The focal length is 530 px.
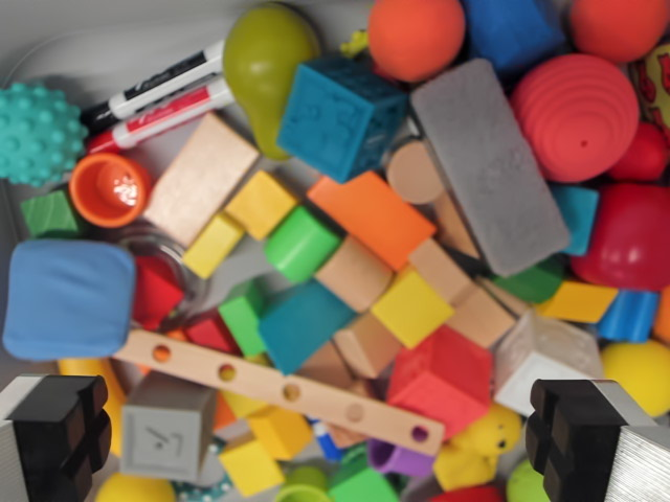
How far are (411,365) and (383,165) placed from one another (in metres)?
0.150

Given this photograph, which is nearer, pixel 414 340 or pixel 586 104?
pixel 586 104

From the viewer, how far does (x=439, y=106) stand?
0.320m

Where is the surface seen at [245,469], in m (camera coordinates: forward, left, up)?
(0.447, 0.081, -0.181)

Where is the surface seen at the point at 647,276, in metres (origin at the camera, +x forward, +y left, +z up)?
(0.355, -0.203, -0.015)

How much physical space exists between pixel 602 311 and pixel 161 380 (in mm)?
333

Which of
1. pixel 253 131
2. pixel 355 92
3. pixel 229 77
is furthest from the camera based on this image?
pixel 253 131

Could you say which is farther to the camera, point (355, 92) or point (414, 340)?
point (414, 340)

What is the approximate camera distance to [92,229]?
1.323 feet

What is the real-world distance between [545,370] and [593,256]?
8.6 centimetres

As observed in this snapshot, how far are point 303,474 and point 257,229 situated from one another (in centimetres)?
22.0

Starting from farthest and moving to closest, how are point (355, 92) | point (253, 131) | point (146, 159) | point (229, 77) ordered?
point (146, 159) > point (253, 131) > point (229, 77) > point (355, 92)

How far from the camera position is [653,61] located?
1.178ft

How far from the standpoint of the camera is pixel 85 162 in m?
0.365

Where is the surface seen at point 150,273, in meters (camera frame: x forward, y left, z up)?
(0.382, 0.138, -0.014)

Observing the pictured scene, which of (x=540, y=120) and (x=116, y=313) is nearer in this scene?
(x=540, y=120)

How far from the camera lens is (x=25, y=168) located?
34.2cm

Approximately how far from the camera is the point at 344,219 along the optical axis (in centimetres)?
39.1

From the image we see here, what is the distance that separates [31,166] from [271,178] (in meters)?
0.153

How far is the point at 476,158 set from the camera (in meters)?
0.325

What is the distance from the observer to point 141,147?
15.62 inches

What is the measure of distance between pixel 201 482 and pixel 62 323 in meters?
0.211

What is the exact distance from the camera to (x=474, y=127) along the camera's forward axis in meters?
0.323
